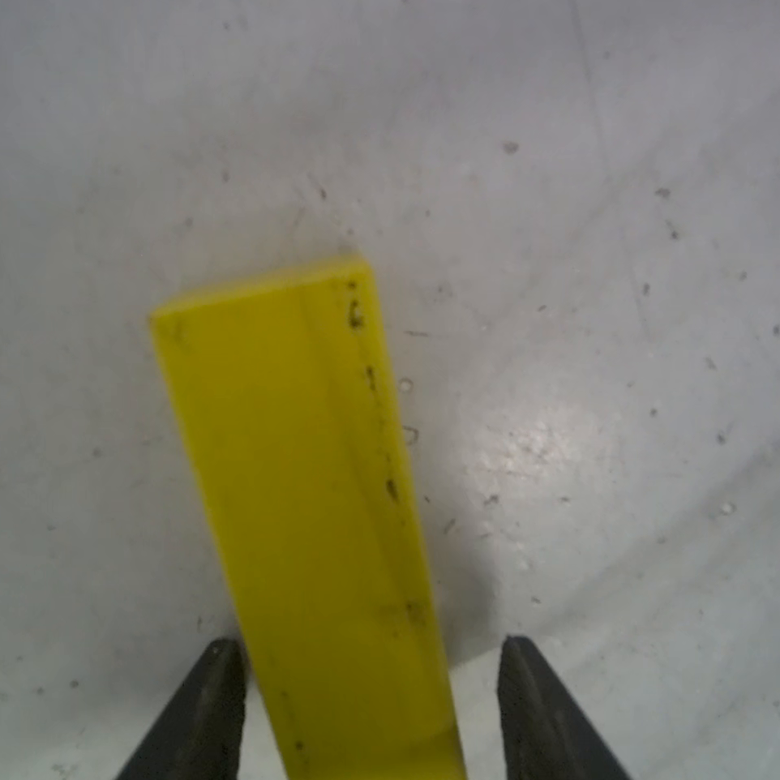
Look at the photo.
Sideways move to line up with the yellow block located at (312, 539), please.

Left: 0.7 centimetres

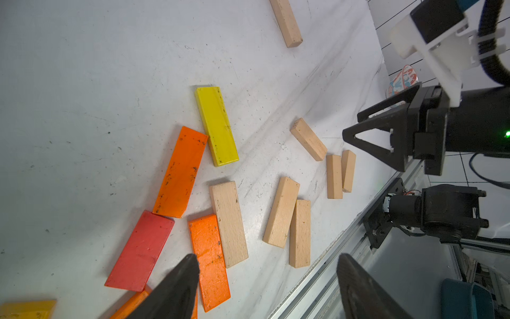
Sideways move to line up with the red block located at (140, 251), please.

Left: 11.2 centimetres

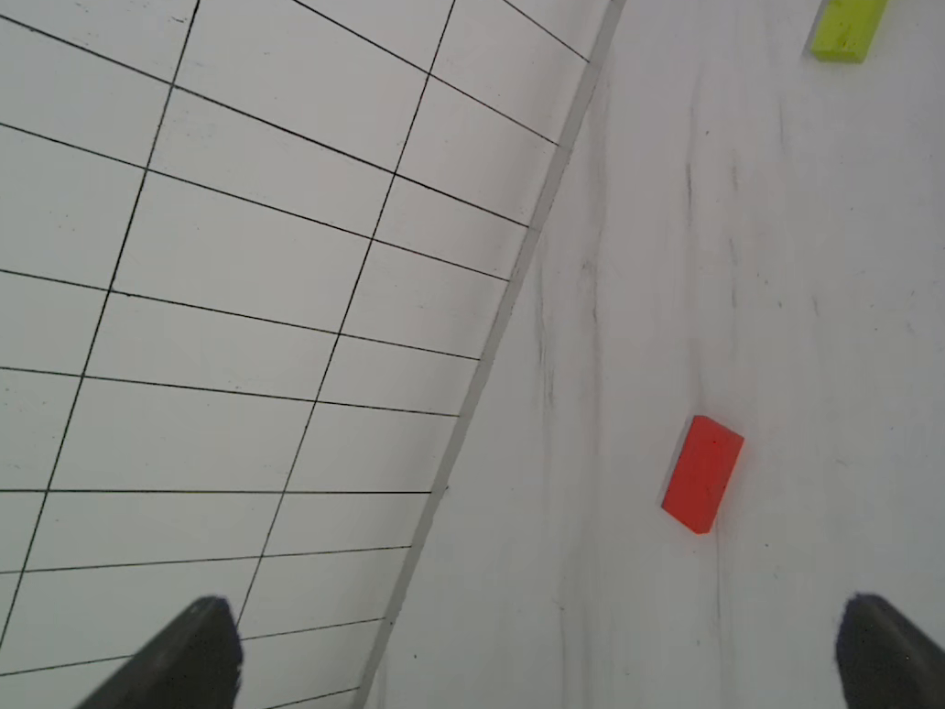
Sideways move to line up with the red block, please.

Right: 10.6 centimetres

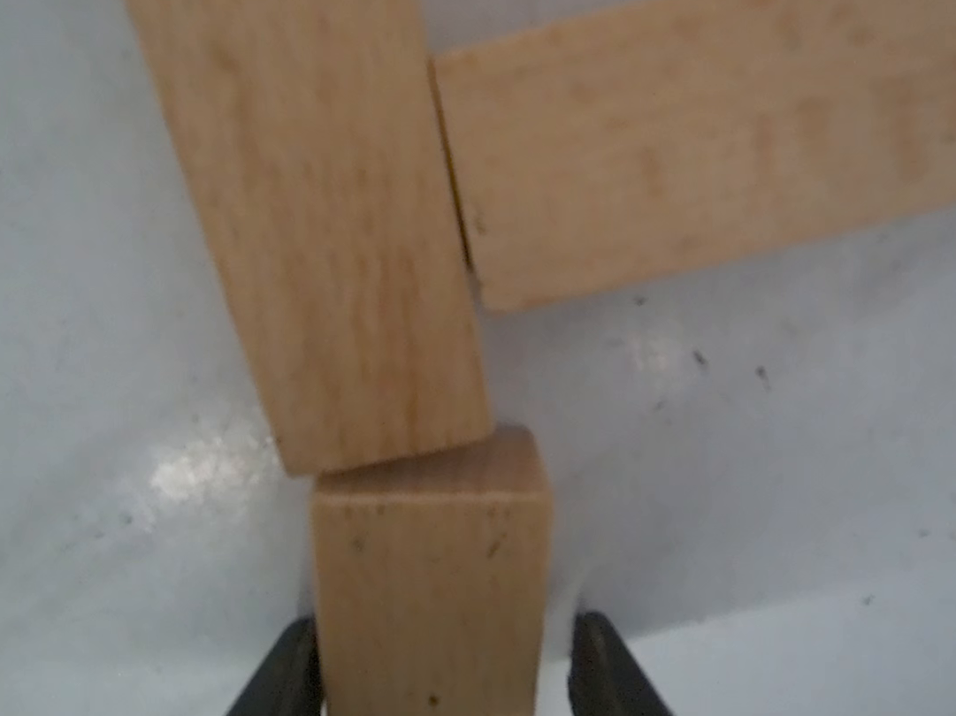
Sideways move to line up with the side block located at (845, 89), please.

Right: 3.7 centimetres

